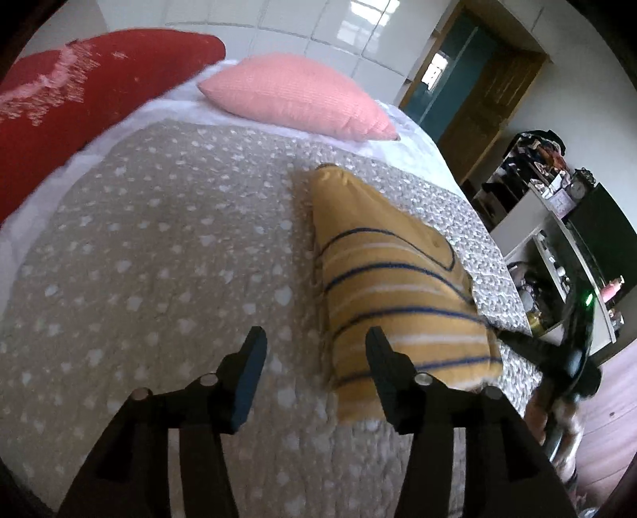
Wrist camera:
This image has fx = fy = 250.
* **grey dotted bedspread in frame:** YES
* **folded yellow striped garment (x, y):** <398, 287>
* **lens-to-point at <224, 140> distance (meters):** 0.36
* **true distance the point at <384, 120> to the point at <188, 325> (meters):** 0.51
